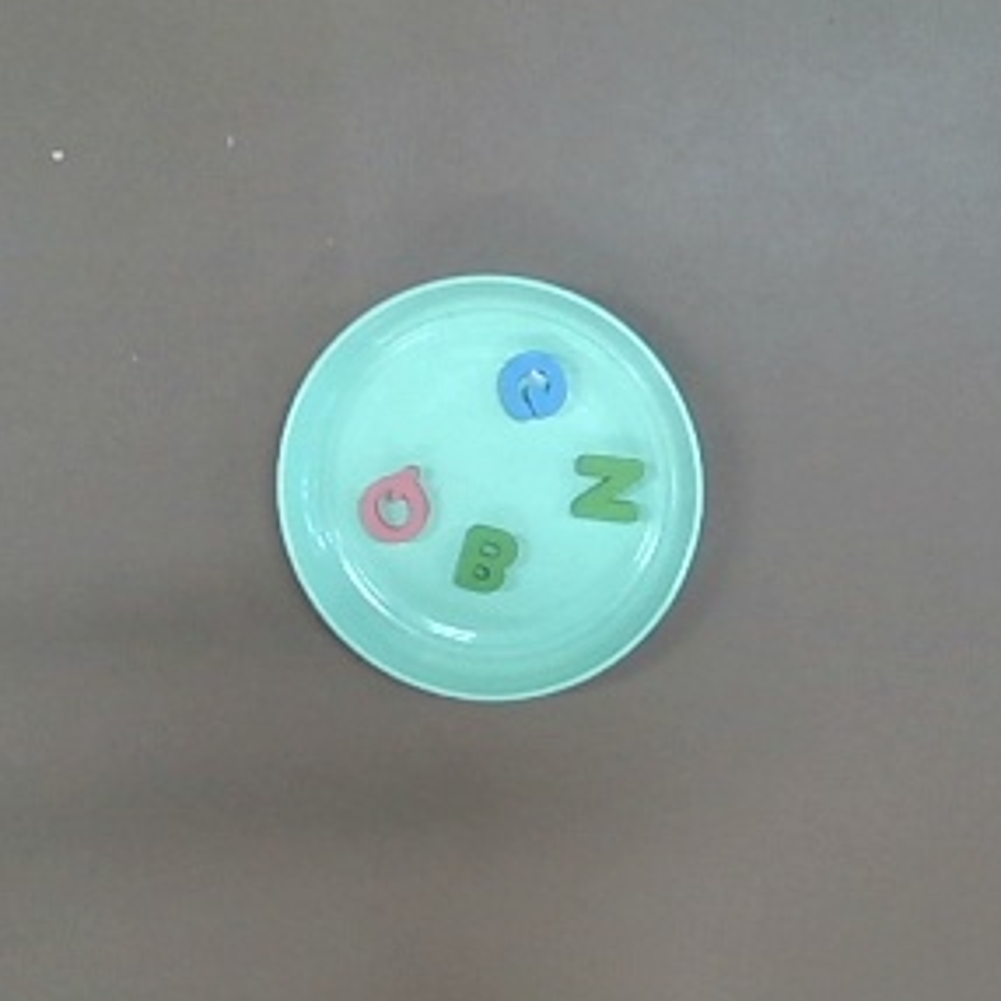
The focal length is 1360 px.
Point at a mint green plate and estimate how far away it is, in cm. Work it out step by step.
Location: (484, 446)
Endpoints: (278, 488), (701, 488)
Size in pixels = 701 - 278 = 423 px
Real size ≈ 19.8 cm
Depth = focal length · real size / size in pixels = 1360 · 19.8 / 423 = 63.7 cm
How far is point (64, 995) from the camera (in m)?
0.724
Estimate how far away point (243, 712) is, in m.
0.685
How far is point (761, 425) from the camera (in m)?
0.643
